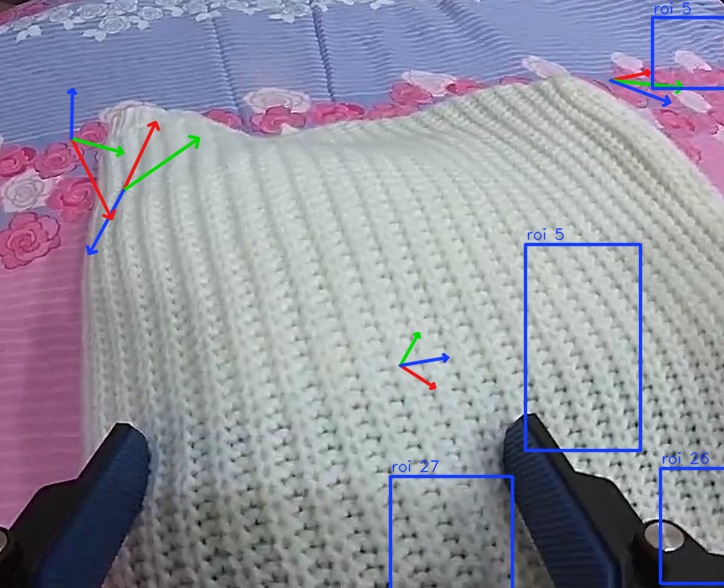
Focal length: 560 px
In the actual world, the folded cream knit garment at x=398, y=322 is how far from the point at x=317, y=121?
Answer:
20.7 centimetres.
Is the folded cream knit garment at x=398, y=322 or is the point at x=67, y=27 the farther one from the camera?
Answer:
The point at x=67, y=27.
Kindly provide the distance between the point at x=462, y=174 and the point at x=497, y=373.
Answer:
7.4 centimetres.
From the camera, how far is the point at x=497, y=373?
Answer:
12.4 centimetres.
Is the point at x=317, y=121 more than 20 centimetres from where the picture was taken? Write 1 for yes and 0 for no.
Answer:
1
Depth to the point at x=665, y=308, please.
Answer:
13.6 centimetres.
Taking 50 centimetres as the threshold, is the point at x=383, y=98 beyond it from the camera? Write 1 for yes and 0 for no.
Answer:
0
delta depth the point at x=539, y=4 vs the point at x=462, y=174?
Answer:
26.8 centimetres.
